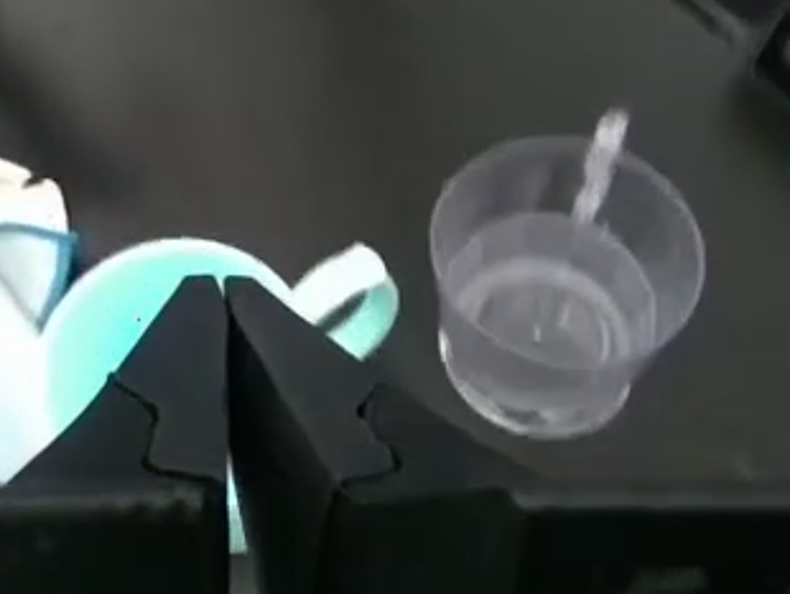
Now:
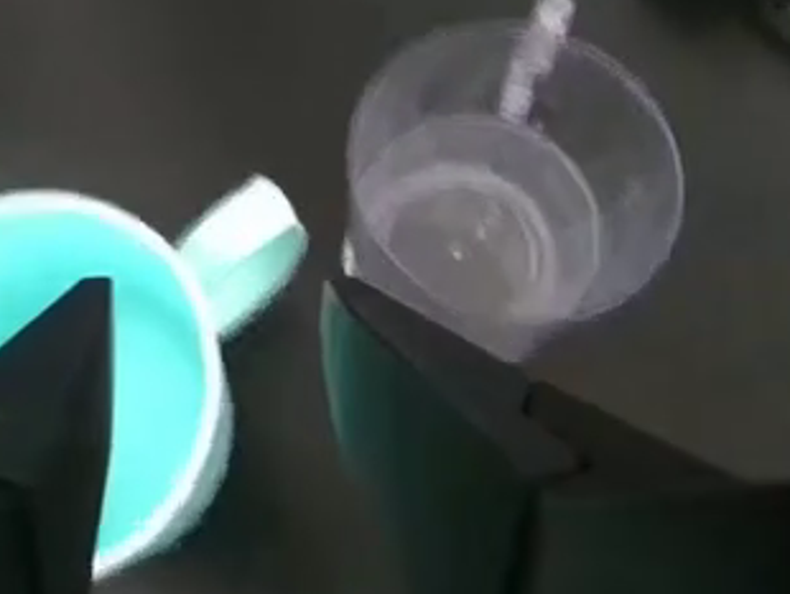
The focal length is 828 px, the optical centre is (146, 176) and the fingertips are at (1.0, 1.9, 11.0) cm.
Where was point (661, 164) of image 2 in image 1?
[691, 258]
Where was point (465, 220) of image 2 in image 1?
[548, 308]
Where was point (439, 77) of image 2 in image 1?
[505, 181]
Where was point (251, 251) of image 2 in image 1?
[344, 303]
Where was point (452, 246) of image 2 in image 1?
[535, 328]
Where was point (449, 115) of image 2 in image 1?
[532, 214]
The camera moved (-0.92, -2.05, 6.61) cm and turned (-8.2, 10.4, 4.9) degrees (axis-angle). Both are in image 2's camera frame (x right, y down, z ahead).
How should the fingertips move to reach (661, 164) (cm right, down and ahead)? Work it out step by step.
In image 1: (691, 258)
Lens distortion: small
Corrected for the turn = (691, 258) rotated by (8.2, -10.4, -4.9) degrees = (496, 101)
Parallax in x = 496 − 661 = -165 px
Pixels from centre = 496 − 146 = 350 px
Depth = (focal length × move right − pixels from centre × move ahead) ÷ parallax = (828 × (-0.92) − 350 × 6.61) ÷ (-165) = (-761.76 − 2313.5) ÷ (-165) = -3075.26 ÷ (-165) = 18.6 cm
Right of the camera = (x − centre x) × depth ÷ focal length = (661 − 146) × 18.6 ÷ 828 = 11.6 cm
Down from the camera = (y − centre y) × depth ÷ focal length = (164 − 176) × 18.6 ÷ 828 = -0.3 cm
Offset = (right, down, depth) − fingertips = (11.6, -0.3, 18.6) − (1.0, 1.9, 11.0) = (10.6, -2.2, 7.6) cm
Between the fingers? no
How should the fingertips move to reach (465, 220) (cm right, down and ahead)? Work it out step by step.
In image 1: (548, 308)
Lens distortion: small
Corrected for the turn = (548, 308) rotated by (8.2, -10.4, -4.9) degrees = (377, 158)
Parallax in x = 377 − 465 = -88 px
Pixels from centre = 377 − 146 = 231 px
Depth = (focal length × move right − pixels from centre × move ahead) ÷ parallax = (828 × (-0.92) − 231 × 6.61) ÷ (-88) = (-761.76 − 1526.91) ÷ (-88) = -2288.67 ÷ (-88) = 26.0 cm
Right of the camera = (x − centre x) × depth ÷ focal length = (465 − 146) × 26.0 ÷ 828 = 10.0 cm
Down from the camera = (y − centre y) × depth ÷ focal length = (220 − 176) × 26.0 ÷ 828 = 1.4 cm
Offset = (right, down, depth) − fingertips = (10.0, 1.4, 26.0) − (1.0, 1.9, 11.0) = (9.0, -0.5, 15.0) cm
Between the fingers? no
